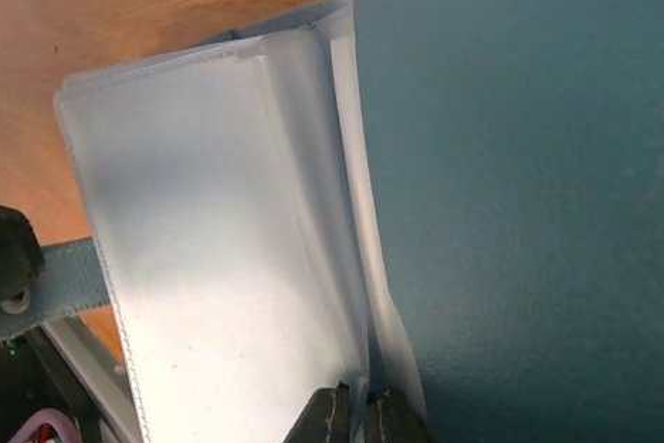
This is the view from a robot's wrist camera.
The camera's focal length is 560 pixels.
side shift to align with the grey snap strap	Left by 9.1 cm
the grey snap strap forward separation from the jaw tips along the gripper's axis	4.9 cm
